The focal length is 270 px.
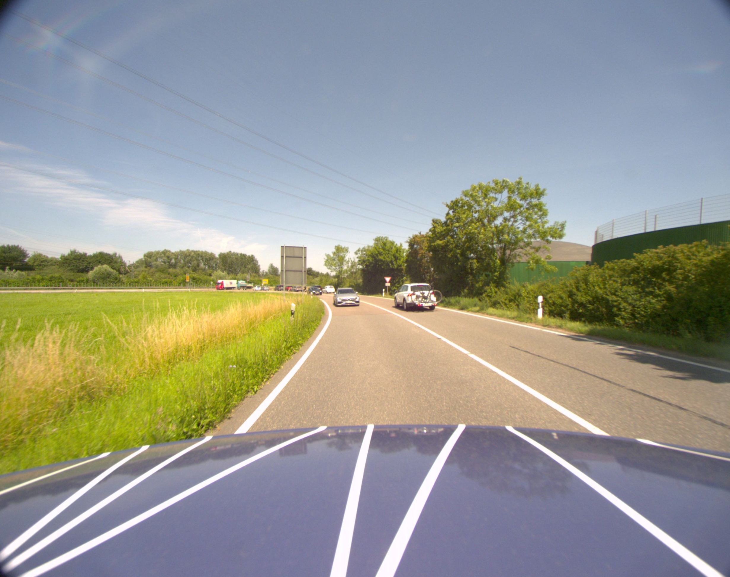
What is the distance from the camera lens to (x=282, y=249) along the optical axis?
19.4 meters

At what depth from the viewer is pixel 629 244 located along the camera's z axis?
1829 cm

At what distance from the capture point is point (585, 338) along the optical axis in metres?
7.20

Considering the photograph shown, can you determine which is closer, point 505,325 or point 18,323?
point 505,325

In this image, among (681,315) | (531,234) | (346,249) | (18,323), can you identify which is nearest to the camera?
(681,315)

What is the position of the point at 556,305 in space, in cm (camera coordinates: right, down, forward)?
(757, 66, 1040)

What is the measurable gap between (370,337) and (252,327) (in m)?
4.45

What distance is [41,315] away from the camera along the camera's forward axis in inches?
850

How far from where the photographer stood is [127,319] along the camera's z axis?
2097cm

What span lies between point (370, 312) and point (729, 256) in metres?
14.0

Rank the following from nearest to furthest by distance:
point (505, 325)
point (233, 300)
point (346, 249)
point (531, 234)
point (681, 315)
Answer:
point (681, 315), point (505, 325), point (531, 234), point (233, 300), point (346, 249)

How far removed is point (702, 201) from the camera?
48.7ft

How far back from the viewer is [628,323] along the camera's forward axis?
8176 mm

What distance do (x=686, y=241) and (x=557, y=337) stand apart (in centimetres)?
1566

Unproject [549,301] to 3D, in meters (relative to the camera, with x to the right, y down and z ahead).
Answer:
(8.00, 0.55, 11.47)

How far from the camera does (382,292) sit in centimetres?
3873

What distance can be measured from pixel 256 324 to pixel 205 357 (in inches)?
186

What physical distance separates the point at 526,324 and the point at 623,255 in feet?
51.2

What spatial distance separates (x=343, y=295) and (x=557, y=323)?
14601 millimetres

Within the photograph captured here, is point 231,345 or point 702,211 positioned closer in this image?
point 231,345

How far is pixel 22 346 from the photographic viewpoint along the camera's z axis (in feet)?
40.4

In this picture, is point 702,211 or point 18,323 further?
point 18,323

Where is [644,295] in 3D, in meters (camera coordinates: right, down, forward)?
(8.58, 0.22, 8.04)
